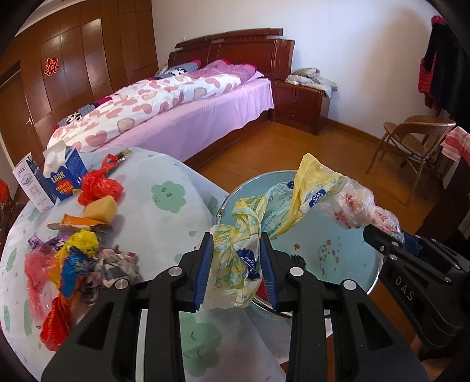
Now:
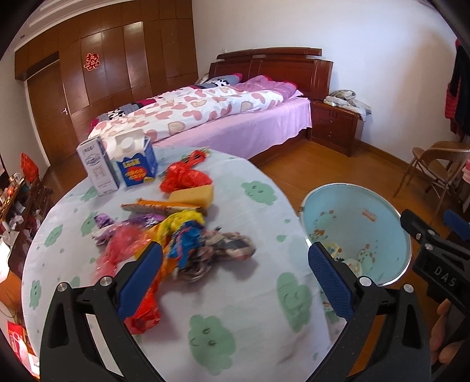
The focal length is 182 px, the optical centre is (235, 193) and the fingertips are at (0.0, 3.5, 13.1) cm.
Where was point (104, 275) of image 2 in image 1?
[30, 301]
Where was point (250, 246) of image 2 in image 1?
[128, 275]
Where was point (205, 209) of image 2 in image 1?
[107, 223]
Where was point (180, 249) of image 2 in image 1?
[63, 277]
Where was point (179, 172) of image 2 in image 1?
[90, 183]
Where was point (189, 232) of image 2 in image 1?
[68, 260]
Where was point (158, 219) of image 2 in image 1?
[64, 241]
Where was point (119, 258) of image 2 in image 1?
[36, 284]
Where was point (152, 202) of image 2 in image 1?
[72, 218]
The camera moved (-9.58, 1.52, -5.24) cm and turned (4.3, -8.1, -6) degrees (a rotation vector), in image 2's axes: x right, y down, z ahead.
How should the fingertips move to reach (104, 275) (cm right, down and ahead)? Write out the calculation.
Match in image 1: (30, 301)
Lens distortion: too large to triangulate
Depth by eye ~ 14.6 cm
Right of the camera ~ -14.4 cm
Down from the camera ~ 9.1 cm
From the fingertips = (right, down, depth) - fingertips = (-14.4, 9.1, 14.6) - (0.0, 3.5, 13.1) = (-14.4, 5.6, 1.5) cm
Is that point where the fingertips would close? no
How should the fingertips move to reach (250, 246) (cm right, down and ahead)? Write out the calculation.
Match in image 1: (128, 275)
Lens distortion: too large to triangulate
Depth by eye ~ 18.1 cm
Right of the camera ~ 1.5 cm
Down from the camera ~ 5.5 cm
From the fingertips = (right, down, depth) - fingertips = (1.5, 5.5, 18.1) - (0.0, 3.5, 13.1) = (1.5, 2.0, 5.0) cm
Is that point where the fingertips would close? no
